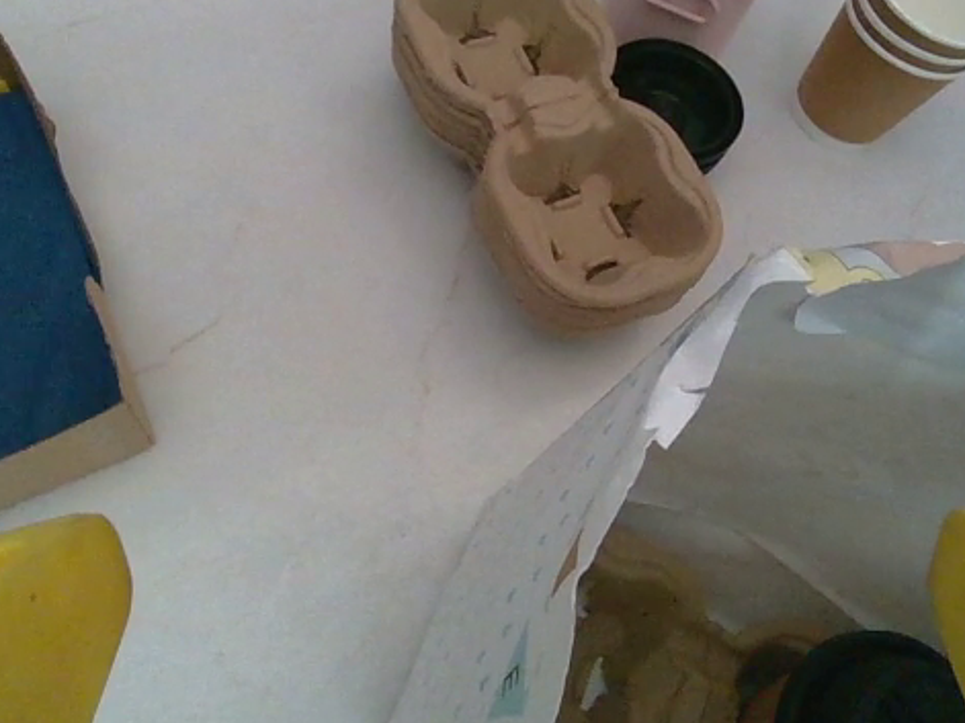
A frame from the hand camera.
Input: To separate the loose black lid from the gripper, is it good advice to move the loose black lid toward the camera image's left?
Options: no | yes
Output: no
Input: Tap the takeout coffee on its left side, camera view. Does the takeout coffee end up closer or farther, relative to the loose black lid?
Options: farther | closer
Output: farther
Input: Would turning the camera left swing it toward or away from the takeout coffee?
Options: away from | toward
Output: away from
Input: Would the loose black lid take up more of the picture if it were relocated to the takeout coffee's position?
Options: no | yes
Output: yes
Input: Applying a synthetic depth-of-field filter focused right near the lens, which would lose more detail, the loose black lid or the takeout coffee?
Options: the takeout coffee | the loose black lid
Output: the loose black lid
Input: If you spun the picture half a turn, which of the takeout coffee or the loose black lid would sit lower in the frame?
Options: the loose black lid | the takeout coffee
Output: the loose black lid
